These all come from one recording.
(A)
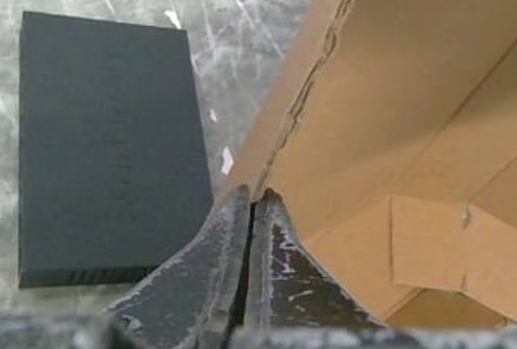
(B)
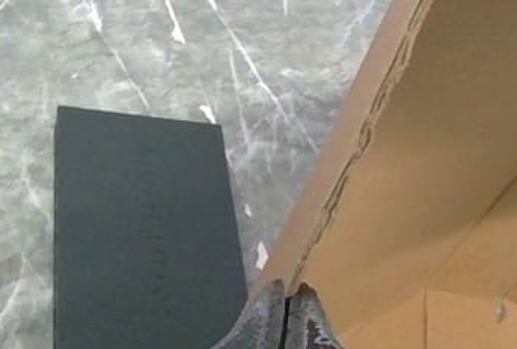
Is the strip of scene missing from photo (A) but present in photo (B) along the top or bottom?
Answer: top
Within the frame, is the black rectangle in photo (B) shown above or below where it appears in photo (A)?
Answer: below
